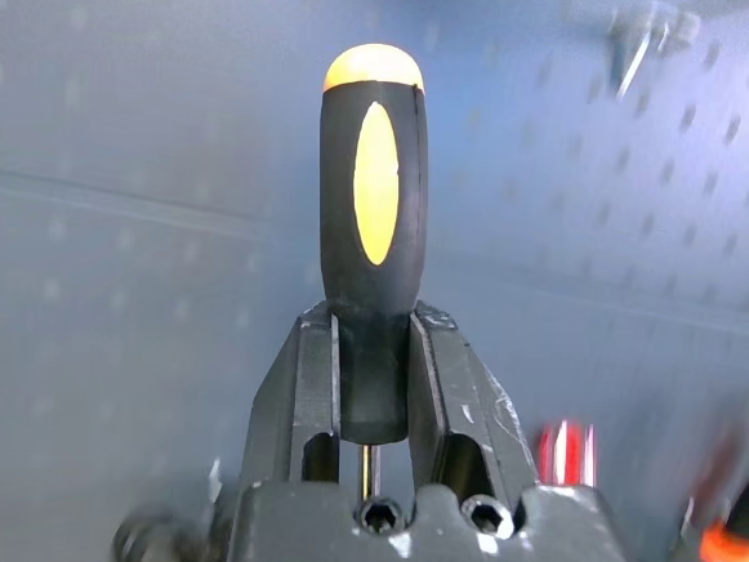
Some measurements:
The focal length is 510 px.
(1) Longest side of the screwdriver located at column 373, row 226 — how long?
A) 83 millimeters
B) 143 millimeters
C) 48 millimeters
Solution: A
(2) The screwdriver located at column 373, row 226 width? (in millimetres)
Solution: 22 millimeters
